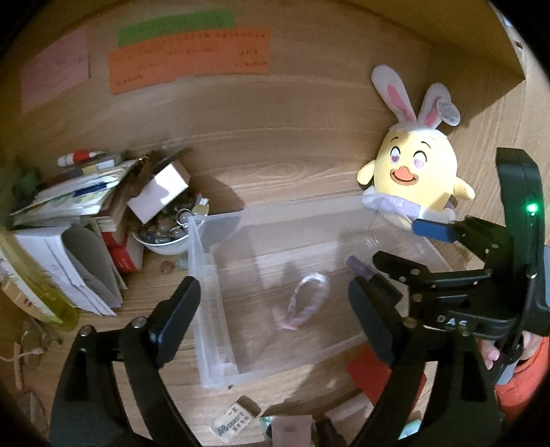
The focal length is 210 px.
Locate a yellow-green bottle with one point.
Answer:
(38,292)

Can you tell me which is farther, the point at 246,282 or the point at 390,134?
the point at 390,134

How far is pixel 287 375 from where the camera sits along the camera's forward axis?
0.164 m

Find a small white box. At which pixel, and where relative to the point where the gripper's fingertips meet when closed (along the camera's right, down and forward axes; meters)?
(160, 196), offset (-0.128, -0.064, 0.080)

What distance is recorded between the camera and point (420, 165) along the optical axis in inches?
9.83

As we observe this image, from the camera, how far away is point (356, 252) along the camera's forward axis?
28.9 cm

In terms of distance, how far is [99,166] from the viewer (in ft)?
0.583

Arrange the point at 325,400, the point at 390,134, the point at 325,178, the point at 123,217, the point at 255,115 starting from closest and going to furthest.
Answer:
1. the point at 325,400
2. the point at 123,217
3. the point at 255,115
4. the point at 390,134
5. the point at 325,178

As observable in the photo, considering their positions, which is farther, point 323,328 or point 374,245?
point 374,245

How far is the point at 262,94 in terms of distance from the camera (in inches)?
9.60

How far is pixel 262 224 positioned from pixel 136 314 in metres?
0.189

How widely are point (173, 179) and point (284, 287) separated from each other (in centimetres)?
17.8

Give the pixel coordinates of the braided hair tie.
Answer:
(309,299)

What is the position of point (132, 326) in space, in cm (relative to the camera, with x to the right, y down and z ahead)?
(-5.9, 4.3, 6.5)

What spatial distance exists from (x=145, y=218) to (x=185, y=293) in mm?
165

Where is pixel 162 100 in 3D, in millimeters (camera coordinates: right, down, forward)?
(-140, -152, 205)

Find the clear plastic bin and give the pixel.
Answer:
[220, 309]

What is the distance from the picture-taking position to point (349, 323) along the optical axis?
208mm

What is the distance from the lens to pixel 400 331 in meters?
0.065

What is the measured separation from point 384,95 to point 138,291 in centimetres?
46.5

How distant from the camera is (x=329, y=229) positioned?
286 mm
